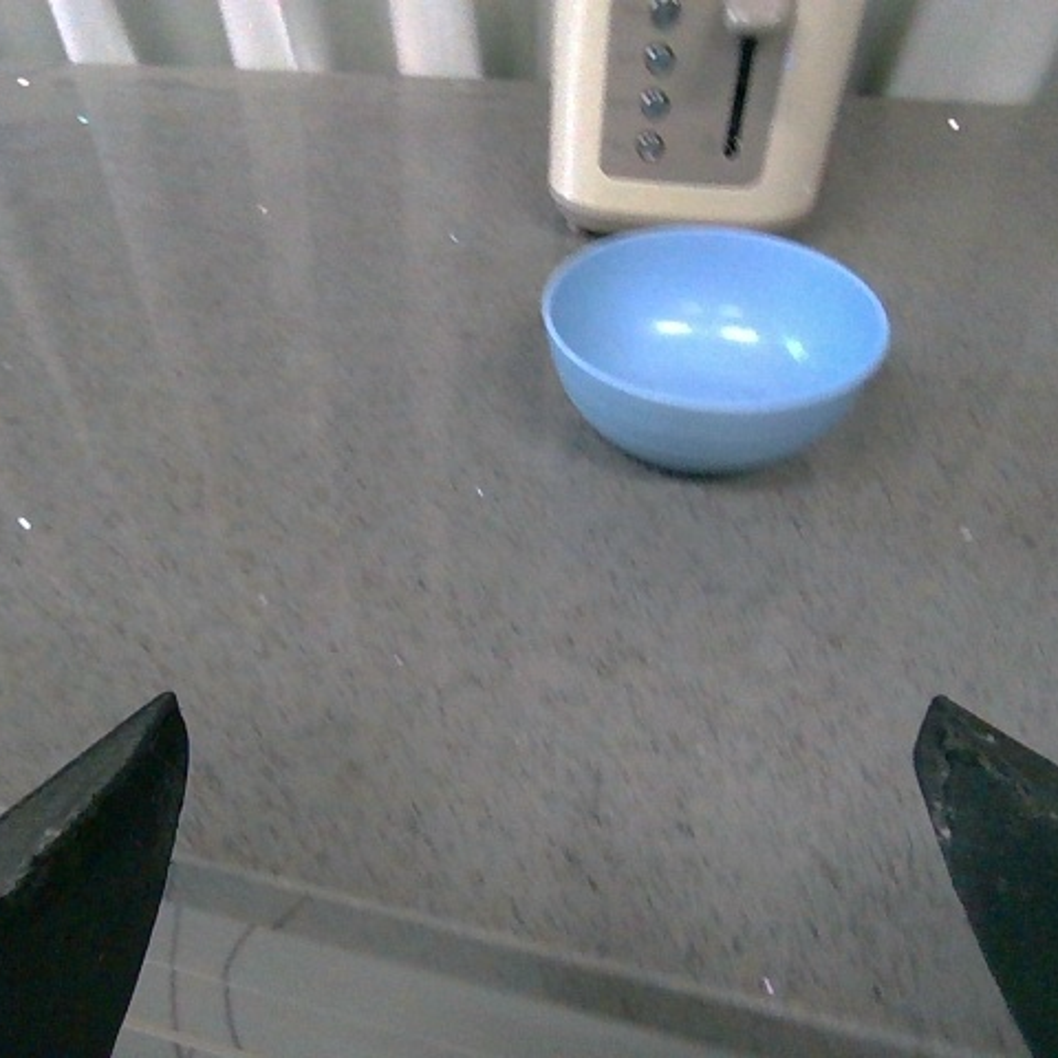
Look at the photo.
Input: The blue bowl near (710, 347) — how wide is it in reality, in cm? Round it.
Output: That'd be about 12 cm.
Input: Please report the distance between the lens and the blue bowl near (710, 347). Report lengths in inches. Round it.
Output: I'd say 16 in.
